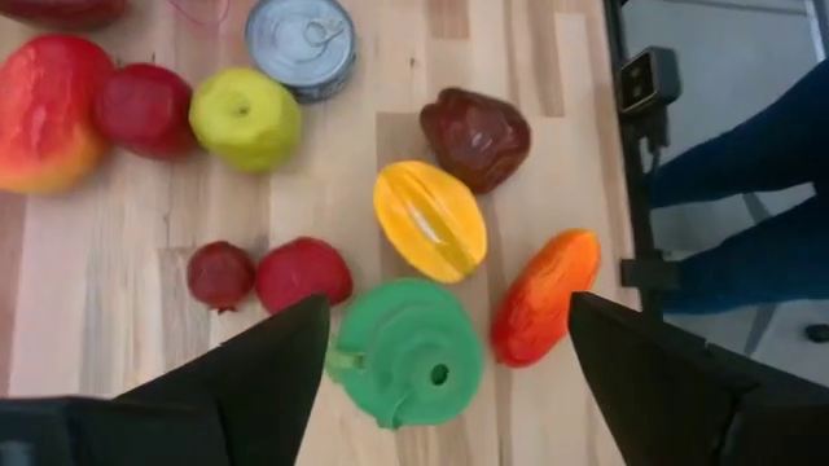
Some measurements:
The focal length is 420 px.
Q1. With respect to the yellow starfruit, does the orange-red fruit located at (547,297) appear down or up in the frame?
A1. Down.

Q2. The orange-red fruit located at (547,297) stays where it is. Does the green bottle need to be moved left or right to reach it?
A2. Right.

Q3. Answer farther or closer: relative to the camera, which way must the green bottle move to reach the orange-red fruit located at (547,297)?
A3. Farther.

Q4. Using the yellow starfruit as the origin, is the green bottle up or down along the image's vertical axis?
A4. Down.

Q5. Seen from the camera, does the green bottle have to move closer or farther to get over to the yellow starfruit?
A5. Farther.

Q6. Assess: is the yellow starfruit narrow enough for a finger spread of 4 cm? Reply YES or NO.
A6. NO.

